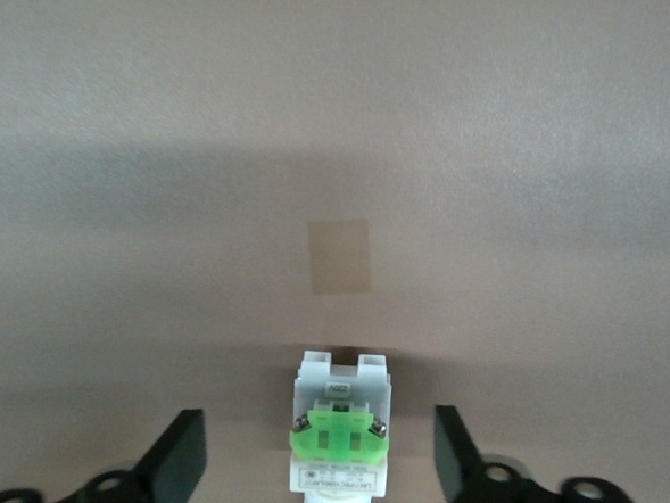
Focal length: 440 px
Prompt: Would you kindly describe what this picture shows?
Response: A white and bright green plastic component with metal screws and a printed label sits on a plain greyish-beige surface, between two black gripper fingers at the bottom of the view, with a small tan square on the surface beyond it.

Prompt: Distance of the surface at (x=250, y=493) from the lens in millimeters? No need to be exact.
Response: I'd estimate 198 mm.

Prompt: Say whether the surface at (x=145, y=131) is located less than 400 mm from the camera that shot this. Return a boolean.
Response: True

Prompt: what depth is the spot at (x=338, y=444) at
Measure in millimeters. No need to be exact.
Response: Close to 161 mm.

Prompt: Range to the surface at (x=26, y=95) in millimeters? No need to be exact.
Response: Approximately 167 mm.

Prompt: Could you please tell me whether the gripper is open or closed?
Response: It is open.

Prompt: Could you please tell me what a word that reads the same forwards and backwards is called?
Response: It is called a palindrome.

